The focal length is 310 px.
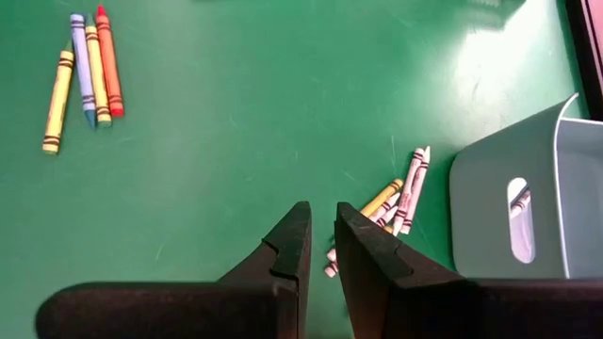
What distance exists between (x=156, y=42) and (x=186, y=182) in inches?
4.75

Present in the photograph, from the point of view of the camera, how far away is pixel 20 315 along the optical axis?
207 millimetres

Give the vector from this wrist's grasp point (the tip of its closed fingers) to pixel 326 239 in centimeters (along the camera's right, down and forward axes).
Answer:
(1.4, 4.5, 16.4)

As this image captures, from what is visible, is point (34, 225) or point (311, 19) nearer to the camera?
point (34, 225)

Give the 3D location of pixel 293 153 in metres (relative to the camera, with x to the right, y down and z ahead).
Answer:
(-0.004, -0.013, 0.276)

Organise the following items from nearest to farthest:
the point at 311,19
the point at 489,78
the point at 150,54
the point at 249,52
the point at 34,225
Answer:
the point at 34,225, the point at 150,54, the point at 249,52, the point at 311,19, the point at 489,78

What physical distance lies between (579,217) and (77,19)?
0.544 m

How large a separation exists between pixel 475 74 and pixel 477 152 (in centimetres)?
11.9

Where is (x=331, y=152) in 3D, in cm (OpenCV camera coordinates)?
(3.1, -1.5, 28.6)

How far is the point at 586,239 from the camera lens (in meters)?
0.353

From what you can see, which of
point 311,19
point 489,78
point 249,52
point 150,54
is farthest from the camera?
point 489,78

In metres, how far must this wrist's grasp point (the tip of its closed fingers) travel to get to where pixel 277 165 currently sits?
0.165

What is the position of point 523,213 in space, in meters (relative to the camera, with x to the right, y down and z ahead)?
(0.245, 0.049, 0.330)

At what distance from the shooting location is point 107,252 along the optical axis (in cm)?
22.6

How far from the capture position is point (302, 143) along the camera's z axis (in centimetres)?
28.0

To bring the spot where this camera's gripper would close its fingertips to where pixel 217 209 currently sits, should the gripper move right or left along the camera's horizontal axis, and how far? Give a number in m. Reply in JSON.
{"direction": "left", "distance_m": 0.077}

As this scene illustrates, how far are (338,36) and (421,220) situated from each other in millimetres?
201

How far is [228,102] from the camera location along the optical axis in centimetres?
26.6

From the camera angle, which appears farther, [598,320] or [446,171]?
[446,171]

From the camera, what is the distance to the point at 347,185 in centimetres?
28.6

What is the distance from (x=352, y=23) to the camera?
0.312 meters

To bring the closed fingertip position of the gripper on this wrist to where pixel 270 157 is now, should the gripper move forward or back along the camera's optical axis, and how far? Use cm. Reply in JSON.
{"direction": "forward", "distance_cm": 16.0}

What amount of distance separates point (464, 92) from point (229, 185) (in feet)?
0.899

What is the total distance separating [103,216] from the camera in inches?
8.99

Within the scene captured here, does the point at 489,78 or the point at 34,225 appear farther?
the point at 489,78

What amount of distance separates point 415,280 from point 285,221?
4.0 centimetres

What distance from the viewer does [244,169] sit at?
26.2cm
